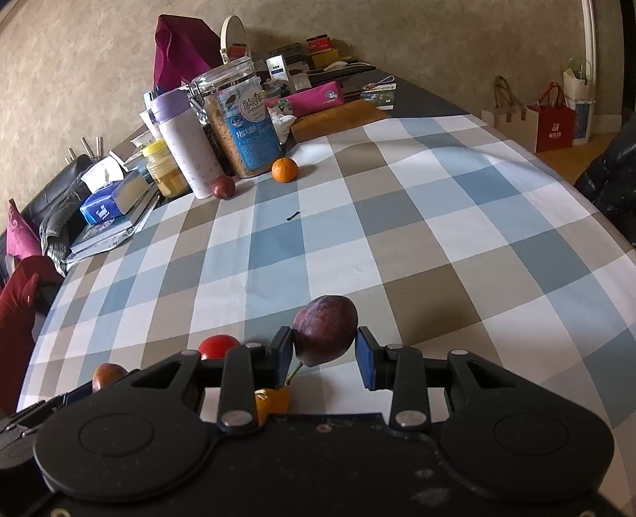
the depth at pixel x=486, y=488?
[a] 21mm [b] 33mm

b

distance camera pixel x=421, y=257
[a] 256mm [b] 155mm

a

Give the depth of pixel x=258, y=289 relative to the camera.
[a] 70mm [b] 567mm [c] 140mm [d] 282mm

d

Which of pixel x=561, y=350 and pixel x=297, y=190 is at the front, depth-wise?
[a] pixel x=297, y=190 [b] pixel x=561, y=350

b

Report the depth value at pixel x=246, y=341.
[a] 383mm [b] 153mm [c] 242mm [d] 604mm

c

How far off is pixel x=278, y=480 from whoever took this picture?
[a] 73mm [b] 134mm [c] 40mm

c

How distant is pixel x=258, y=289 from pixel x=421, y=257?
[a] 155mm [b] 38mm [c] 77mm

a

How distant is pixel x=278, y=480 from pixel x=297, y=190?
[a] 608mm [b] 376mm [c] 232mm

b

